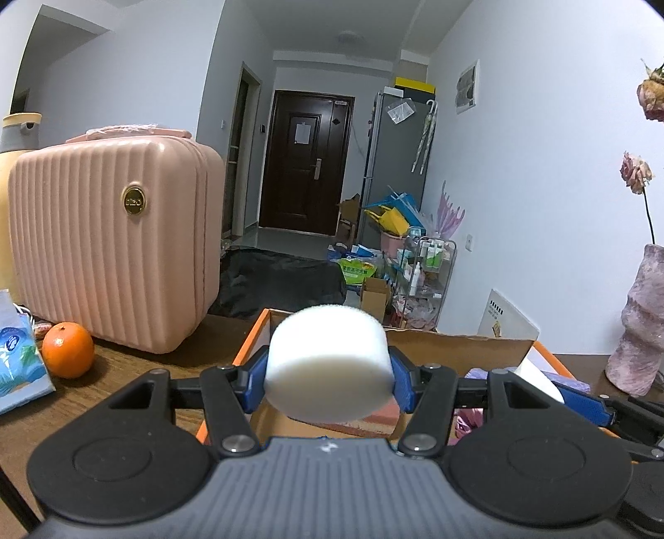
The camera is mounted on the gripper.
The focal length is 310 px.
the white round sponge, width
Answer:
0.051 m.
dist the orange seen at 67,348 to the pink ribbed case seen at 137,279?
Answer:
0.108 m.
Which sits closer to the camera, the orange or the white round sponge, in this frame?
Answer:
The white round sponge.
